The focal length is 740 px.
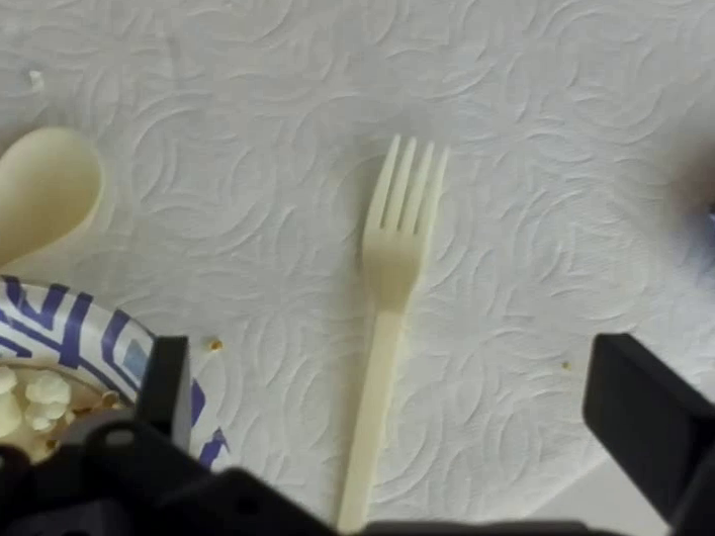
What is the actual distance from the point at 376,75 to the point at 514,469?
15.1cm

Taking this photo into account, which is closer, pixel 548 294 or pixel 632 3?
pixel 548 294

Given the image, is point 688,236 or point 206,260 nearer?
point 206,260

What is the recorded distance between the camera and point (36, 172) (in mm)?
240

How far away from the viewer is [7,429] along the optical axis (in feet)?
0.742

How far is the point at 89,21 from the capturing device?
25.6 cm

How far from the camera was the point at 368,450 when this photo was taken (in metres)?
0.262

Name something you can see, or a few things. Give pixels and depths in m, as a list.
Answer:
- fork (392, 281): 0.271 m
- towel (248, 88): 0.267 m

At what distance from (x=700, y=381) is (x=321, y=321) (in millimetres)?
143

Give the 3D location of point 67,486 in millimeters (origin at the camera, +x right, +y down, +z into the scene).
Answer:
(-43, 33, 106)

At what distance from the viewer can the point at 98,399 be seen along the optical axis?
23.8 centimetres

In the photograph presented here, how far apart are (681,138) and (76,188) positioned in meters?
0.227

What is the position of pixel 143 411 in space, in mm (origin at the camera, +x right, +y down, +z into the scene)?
(-36, 24, 122)

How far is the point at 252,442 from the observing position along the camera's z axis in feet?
0.835

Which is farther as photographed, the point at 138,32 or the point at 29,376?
the point at 138,32

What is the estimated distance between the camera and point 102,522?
0.355 feet

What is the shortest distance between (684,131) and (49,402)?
9.96 inches

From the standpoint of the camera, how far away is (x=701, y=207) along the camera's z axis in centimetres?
30.3
